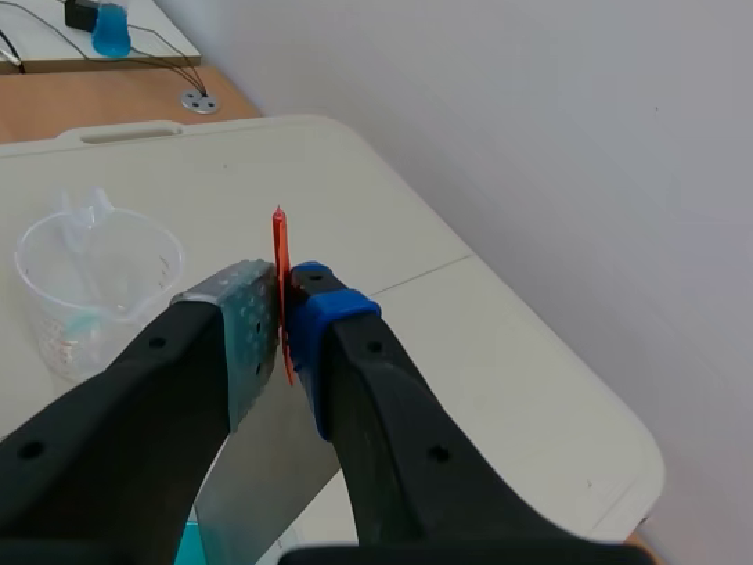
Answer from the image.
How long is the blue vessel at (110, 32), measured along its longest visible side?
9.3 cm.
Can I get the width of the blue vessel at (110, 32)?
6.5 cm.
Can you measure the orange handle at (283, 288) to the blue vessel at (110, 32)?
105.1 cm.
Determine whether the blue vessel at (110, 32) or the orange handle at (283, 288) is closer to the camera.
The orange handle.
